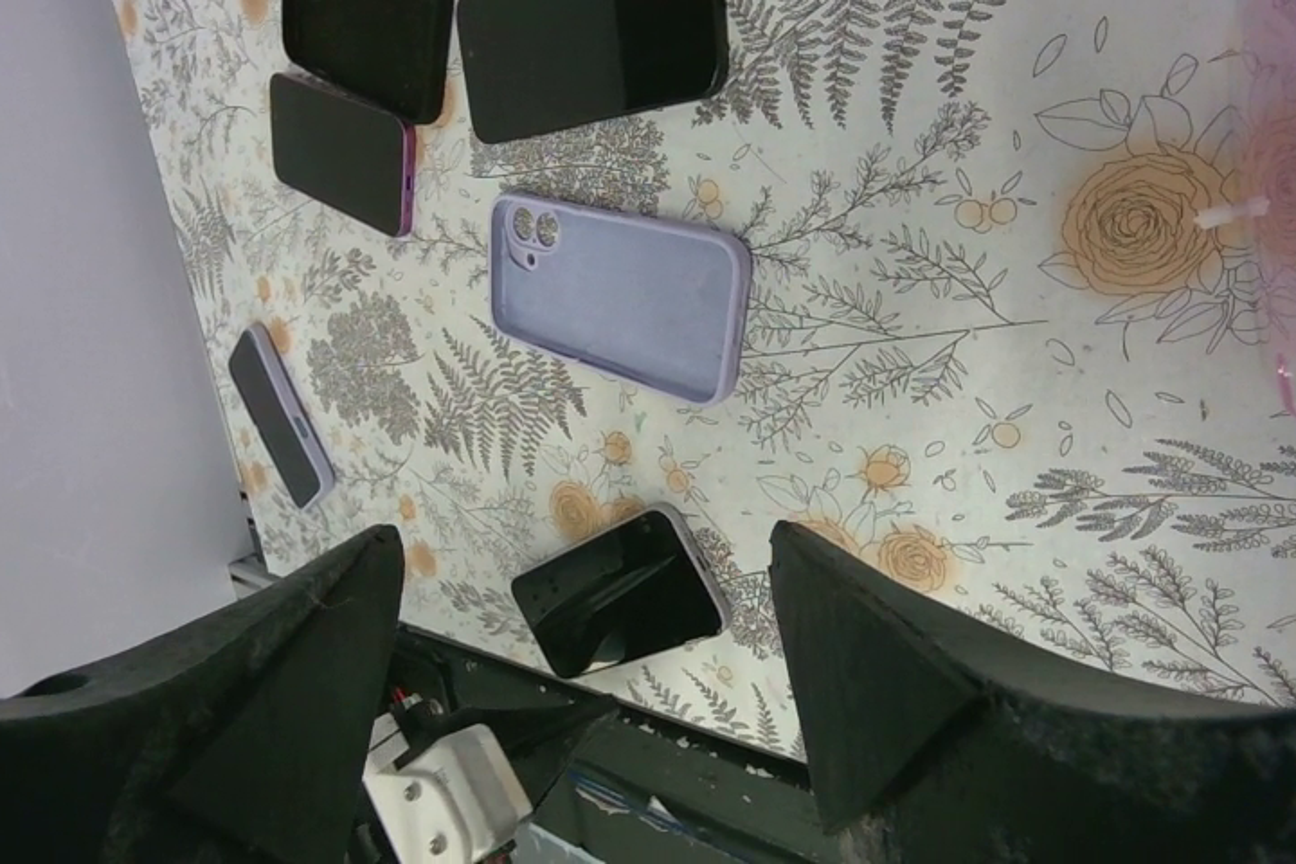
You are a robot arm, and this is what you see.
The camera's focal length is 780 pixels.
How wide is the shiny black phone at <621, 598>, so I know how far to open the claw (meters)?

Close to 0.069 m.

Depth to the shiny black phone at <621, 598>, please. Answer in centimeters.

Its depth is about 41.9 cm.

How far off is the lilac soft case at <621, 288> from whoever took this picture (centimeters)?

Maybe 36.6 cm.

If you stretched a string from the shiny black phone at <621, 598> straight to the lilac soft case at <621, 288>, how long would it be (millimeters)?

I get 165 mm.

